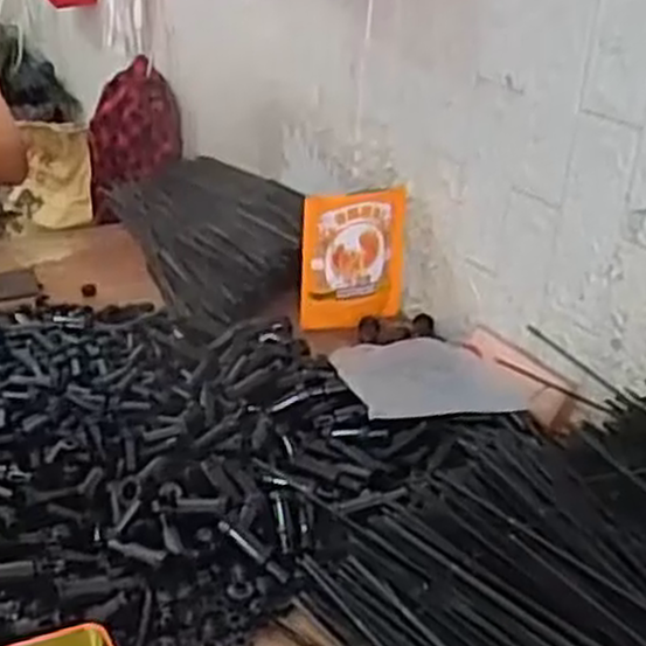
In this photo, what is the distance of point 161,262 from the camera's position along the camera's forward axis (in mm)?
1238

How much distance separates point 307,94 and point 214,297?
32.4 centimetres

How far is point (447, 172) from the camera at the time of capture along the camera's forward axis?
40.00 inches

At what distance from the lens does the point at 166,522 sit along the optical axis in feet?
2.364

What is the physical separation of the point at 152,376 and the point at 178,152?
84.6cm

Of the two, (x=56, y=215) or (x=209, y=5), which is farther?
(x=56, y=215)

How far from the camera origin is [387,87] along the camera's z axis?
108.5 centimetres

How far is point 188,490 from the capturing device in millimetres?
757

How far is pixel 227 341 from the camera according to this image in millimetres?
974

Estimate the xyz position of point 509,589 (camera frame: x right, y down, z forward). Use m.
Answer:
(0.129, 0.184, 0.651)

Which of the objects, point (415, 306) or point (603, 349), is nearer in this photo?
point (603, 349)

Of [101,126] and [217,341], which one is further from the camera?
[101,126]

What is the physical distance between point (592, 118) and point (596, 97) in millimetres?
18

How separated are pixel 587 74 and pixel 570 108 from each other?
3.4cm

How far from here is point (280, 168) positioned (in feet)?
4.449

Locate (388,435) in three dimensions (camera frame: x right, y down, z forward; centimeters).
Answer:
(5.8, 10.1, 84.3)

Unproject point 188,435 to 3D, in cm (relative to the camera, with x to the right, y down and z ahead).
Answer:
(-11.6, 9.7, 80.4)

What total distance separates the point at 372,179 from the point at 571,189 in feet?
1.137

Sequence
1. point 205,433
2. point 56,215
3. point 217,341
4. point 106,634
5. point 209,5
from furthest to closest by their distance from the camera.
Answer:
point 56,215, point 209,5, point 217,341, point 205,433, point 106,634

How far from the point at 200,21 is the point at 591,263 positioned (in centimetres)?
92.4

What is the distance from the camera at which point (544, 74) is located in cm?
87.1

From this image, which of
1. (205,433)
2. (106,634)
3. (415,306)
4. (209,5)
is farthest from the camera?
(209,5)

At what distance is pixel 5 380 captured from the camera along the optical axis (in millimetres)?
865
